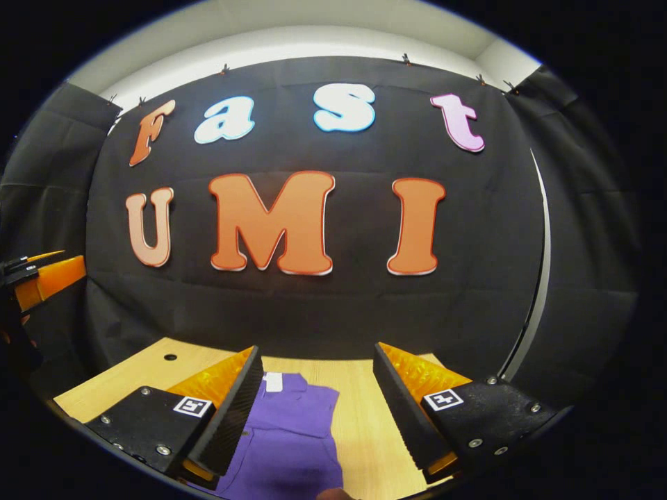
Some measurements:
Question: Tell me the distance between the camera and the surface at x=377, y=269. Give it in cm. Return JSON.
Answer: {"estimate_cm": 61.4}

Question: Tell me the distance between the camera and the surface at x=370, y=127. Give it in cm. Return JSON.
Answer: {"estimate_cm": 54.4}

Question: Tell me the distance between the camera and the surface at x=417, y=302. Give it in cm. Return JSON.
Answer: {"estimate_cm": 64.8}

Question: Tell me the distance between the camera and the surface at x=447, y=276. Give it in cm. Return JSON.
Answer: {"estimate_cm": 63.5}

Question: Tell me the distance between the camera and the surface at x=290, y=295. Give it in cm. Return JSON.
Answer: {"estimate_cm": 61.7}

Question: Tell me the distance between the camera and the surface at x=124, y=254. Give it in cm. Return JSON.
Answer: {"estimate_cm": 57.1}

